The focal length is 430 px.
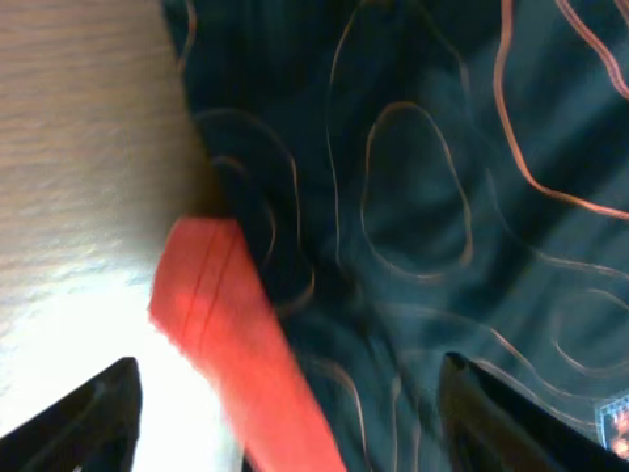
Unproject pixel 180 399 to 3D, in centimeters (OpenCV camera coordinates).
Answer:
(-4.8, 5.9, 15.0)

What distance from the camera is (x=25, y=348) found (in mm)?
136

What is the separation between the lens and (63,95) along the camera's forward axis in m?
0.127

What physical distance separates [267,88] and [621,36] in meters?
0.121

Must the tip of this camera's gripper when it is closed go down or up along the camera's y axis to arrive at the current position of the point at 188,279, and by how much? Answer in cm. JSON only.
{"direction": "up", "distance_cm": 2.1}

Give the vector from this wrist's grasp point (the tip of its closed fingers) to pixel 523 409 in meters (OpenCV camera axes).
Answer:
(0.040, -0.007, -0.025)

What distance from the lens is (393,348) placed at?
0.495 feet

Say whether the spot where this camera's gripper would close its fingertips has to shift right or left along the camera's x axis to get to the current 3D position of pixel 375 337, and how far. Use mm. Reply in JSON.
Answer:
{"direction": "right", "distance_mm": 27}

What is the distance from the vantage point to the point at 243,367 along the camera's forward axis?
0.123m

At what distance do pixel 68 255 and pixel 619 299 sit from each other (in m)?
0.204

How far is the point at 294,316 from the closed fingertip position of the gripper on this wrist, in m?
0.039

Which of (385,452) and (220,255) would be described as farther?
(385,452)

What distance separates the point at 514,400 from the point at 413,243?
79 millimetres

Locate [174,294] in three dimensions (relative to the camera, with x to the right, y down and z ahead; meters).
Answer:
(-0.042, 0.018, 0.126)

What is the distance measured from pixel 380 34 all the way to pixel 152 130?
0.263 ft

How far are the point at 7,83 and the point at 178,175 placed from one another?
58 mm

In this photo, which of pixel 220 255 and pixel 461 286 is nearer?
pixel 220 255

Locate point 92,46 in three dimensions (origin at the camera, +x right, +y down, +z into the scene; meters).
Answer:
(-0.069, -0.059, 0.126)

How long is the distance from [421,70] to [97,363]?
146 millimetres

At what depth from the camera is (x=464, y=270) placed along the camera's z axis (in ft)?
0.502

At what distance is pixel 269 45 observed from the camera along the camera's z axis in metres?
0.135

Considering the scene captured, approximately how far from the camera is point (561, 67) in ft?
0.485

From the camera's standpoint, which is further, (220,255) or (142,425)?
(142,425)

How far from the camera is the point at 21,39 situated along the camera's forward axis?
12.2 cm

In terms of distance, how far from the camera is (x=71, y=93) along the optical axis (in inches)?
5.01
